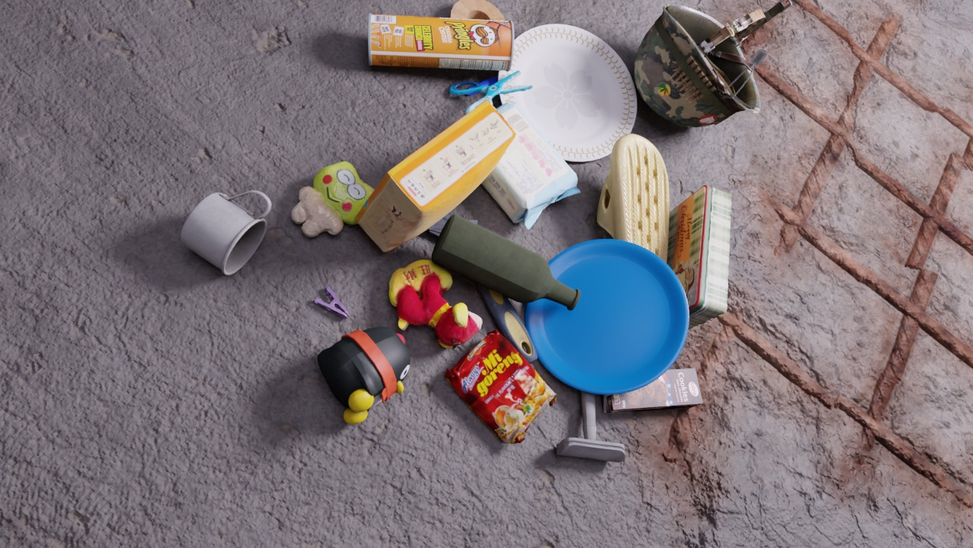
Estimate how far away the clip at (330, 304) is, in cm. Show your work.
Edges: (323, 289), (348, 313)
True span across the line of sight: about 4.5 cm
Span in pixels = sqrt((348 - 323)^2 + (313 - 289)^2) = 35 px
Focal length: about 700 px
Distance = focal length * true span / span in pixels = 700 * 4.5 / 35 = 90.0 cm
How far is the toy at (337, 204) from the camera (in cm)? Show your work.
Edges: (359, 176), (302, 233)
True span across the line of sight: about 11.0 cm
Span in pixels = sqrt((359 - 302)^2 + (233 - 176)^2) = 81 px
Distance = focal length * true span / span in pixels = 700 * 11.0 / 81 = 95.1 cm
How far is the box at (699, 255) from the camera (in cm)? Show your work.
Edges: (702, 186), (695, 325)
True span across the line of sight: about 20.8 cm
Span in pixels = sqrt((702 - 695)^2 + (325 - 186)^2) = 139 px
Distance = focal length * true span / span in pixels = 700 * 20.8 / 139 = 104.7 cm
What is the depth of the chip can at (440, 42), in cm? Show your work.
Edges: (367, 39), (512, 47)
True span across the line of sight: about 22.1 cm
Span in pixels = sqrt((512 - 367)^2 + (47 - 39)^2) = 145 px
Distance = focal length * true span / span in pixels = 700 * 22.1 / 145 = 106.7 cm
